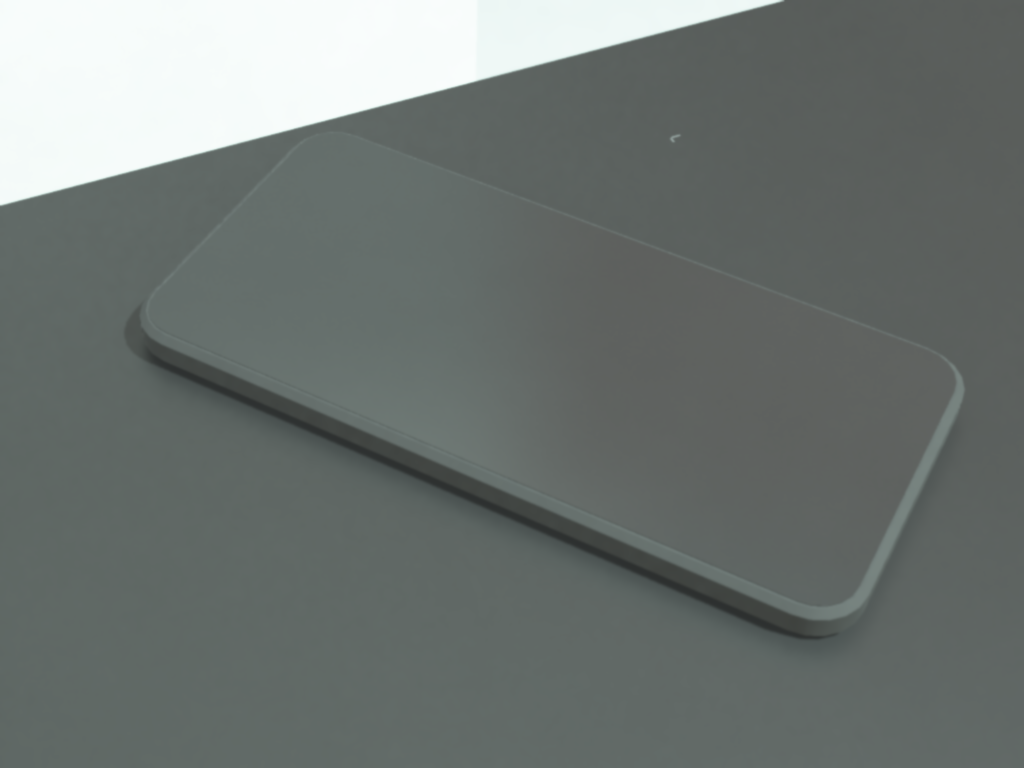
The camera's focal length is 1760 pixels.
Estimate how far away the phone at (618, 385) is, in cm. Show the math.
Real size: about 16.0 cm
Opposite edges: (226, 216), (910, 511)
Size in pixels = sqrt((910 - 226)^2 + (511 - 216)^2) = 745 px
Depth = focal length * real size / size in pixels = 1760 * 16.0 / 745 = 37.8 cm
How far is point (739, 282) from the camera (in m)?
0.379
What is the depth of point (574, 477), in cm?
34.0
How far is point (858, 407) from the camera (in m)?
0.355
